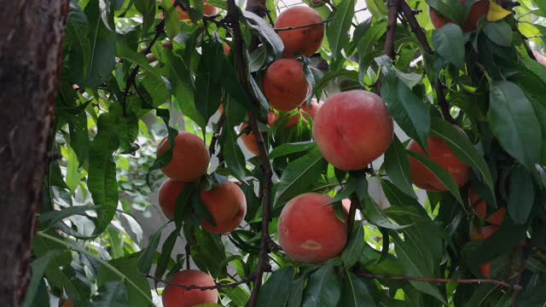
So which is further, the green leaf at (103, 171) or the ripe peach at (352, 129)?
It would be the green leaf.
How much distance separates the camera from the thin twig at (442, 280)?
Looks like 103.0 cm.
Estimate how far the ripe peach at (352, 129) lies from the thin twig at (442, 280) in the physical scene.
~16.0 cm
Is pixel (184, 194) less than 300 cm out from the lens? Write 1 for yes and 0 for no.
1
